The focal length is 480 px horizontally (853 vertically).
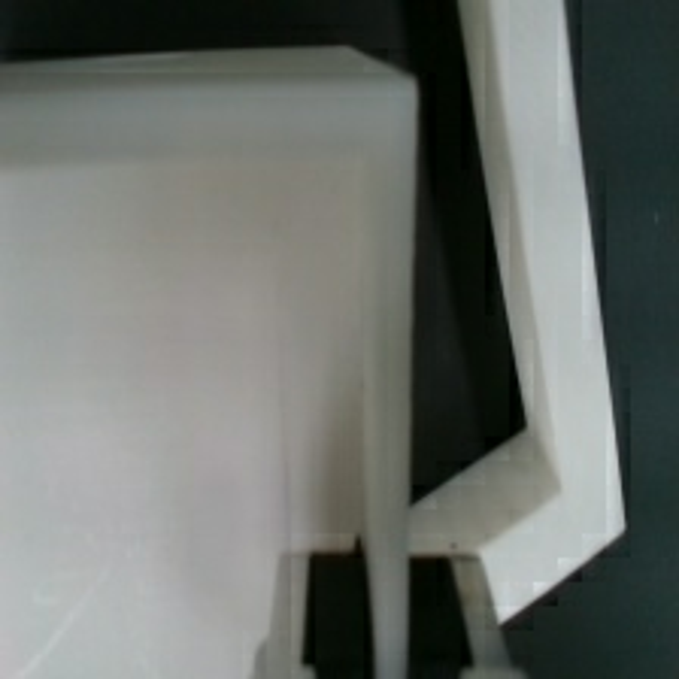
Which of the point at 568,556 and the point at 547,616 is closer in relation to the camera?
the point at 568,556

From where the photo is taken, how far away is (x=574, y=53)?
0.552 ft

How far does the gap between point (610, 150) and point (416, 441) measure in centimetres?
9.3

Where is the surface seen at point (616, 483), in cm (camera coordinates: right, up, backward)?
(9.6, -2.9, -16.9)

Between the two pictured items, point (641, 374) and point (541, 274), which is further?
point (641, 374)

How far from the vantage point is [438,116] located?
0.554ft

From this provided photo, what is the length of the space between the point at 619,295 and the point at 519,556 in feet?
0.23

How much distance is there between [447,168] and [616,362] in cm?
8.3

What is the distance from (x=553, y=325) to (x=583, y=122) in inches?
1.89

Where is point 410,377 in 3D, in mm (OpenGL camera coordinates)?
(26, -9, -185)

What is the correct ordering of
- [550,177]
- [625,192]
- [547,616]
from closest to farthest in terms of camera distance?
[550,177] < [625,192] < [547,616]

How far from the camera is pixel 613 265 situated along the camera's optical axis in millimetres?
183

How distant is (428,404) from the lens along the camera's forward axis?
188mm

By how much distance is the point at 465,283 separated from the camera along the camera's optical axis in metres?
0.18

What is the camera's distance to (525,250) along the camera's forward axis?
151 millimetres

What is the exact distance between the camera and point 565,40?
13.9 cm

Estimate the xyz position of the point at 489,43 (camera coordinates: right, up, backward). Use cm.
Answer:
(4.3, 4.8, -14.2)

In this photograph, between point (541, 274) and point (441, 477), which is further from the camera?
point (441, 477)

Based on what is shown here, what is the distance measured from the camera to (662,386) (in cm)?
19.4

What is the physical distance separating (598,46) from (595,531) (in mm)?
96

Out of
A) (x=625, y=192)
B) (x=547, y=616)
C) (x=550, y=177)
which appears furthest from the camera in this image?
(x=547, y=616)

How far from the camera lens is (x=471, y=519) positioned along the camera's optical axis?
0.587ft

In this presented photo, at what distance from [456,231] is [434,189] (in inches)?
0.48
